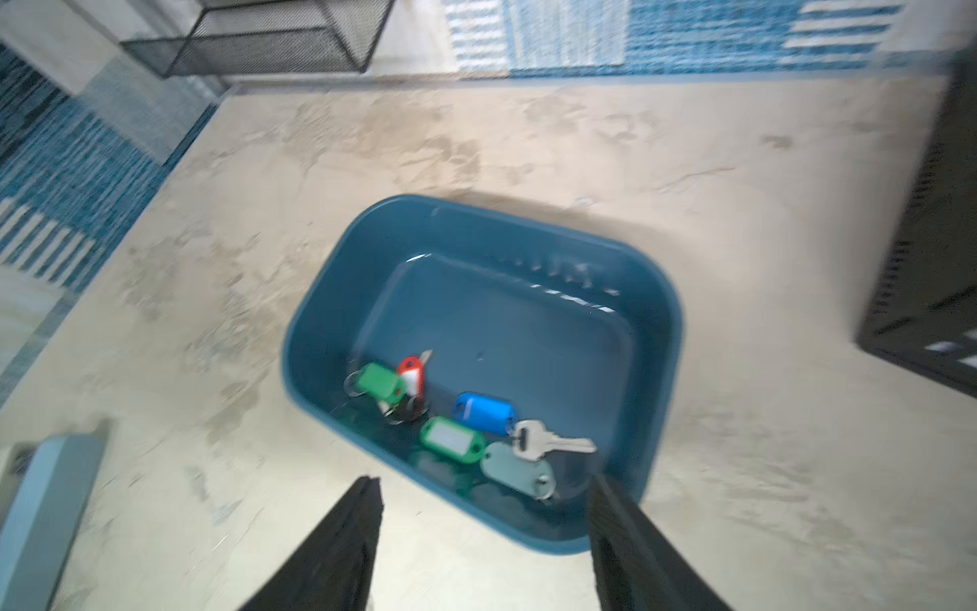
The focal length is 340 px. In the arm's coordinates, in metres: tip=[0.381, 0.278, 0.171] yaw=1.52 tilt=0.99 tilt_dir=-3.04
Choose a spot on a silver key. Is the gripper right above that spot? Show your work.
Silver key: at (534, 442)
Spot straight below the gripper: (536, 505)
Offset right in the picture ≈ 0.001 m
Offset up in the picture ≈ 0.035 m
Picture right, in the arm's axes = (cos(yaw), sin(yaw)) = (cos(1.52), sin(1.52)) = (0.051, 0.999)
Picture up, in the arm's axes = (-sin(yaw), cos(yaw)) = (-0.999, 0.051)
Move = offset right · picture right + offset up · picture up = 0.001 · (0.051, 0.999) + 0.035 · (-0.999, 0.051) = (-0.035, 0.003) m
Goal = tip + move = (0.381, 0.278) + (-0.035, 0.003) = (0.346, 0.281) m
Length of the move = √((-0.035)² + 0.003²) = 0.035 m
Lined up (within 0.02 m)? 0.035 ≥ 0.02, so no
